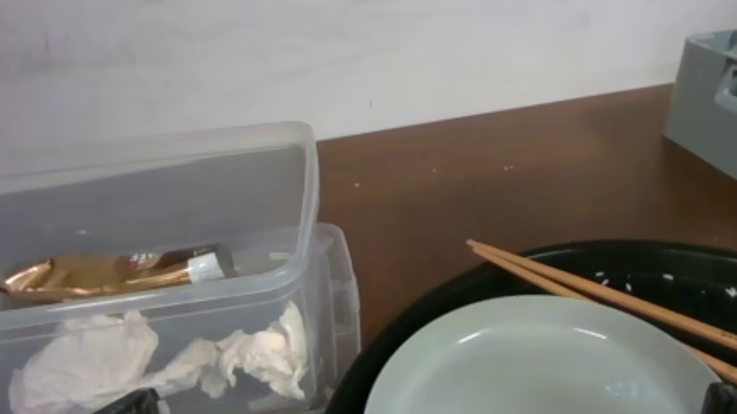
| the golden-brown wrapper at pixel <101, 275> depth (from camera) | 40 centimeters. |
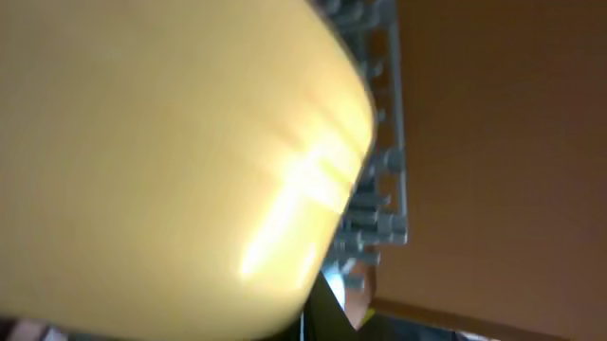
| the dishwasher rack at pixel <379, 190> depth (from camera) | 42 centimeters. |
